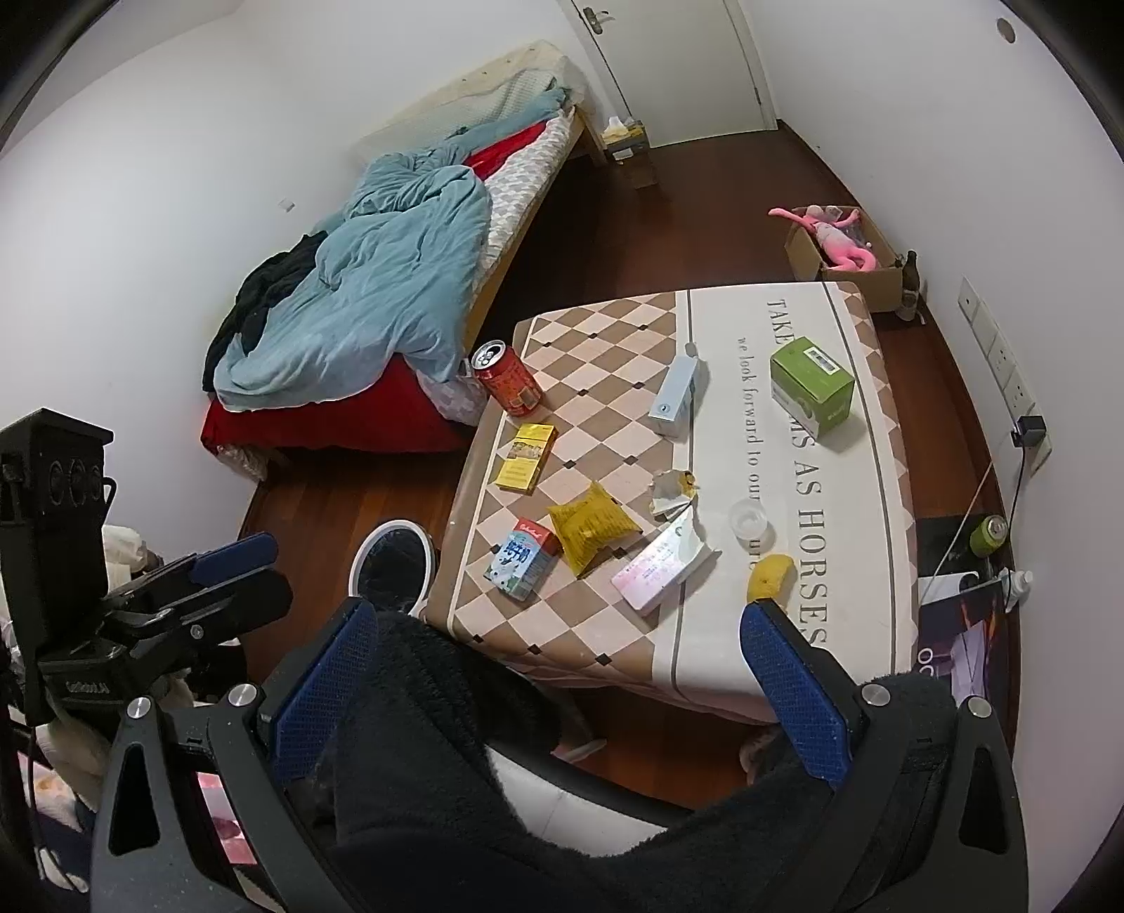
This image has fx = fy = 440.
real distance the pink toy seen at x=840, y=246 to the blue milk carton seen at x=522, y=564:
114 cm
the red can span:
12 cm
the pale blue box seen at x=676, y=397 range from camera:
50 cm
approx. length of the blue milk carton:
9 cm
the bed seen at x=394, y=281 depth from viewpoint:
91 cm
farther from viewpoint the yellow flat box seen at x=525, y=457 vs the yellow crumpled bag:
the yellow flat box
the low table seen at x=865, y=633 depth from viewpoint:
32 cm
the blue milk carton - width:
6 cm
